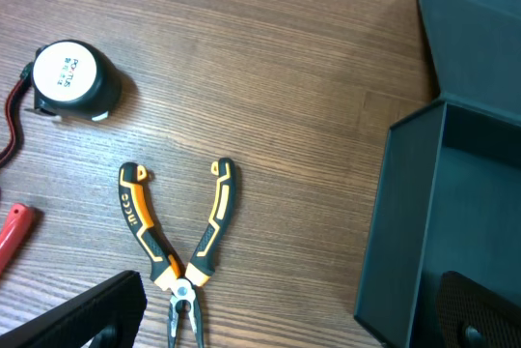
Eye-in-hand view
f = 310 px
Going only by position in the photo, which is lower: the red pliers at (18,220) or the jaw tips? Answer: the jaw tips
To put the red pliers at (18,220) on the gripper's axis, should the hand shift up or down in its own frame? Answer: down
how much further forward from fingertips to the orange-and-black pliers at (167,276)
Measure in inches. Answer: 4.3 in
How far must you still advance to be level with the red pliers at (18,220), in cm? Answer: 11.9 cm
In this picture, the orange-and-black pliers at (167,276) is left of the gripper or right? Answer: left
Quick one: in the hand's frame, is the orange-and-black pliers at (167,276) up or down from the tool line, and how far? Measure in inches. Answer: down by 4.0 in
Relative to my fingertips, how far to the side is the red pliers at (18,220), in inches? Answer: left by 7.9 in
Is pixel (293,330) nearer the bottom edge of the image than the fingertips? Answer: yes
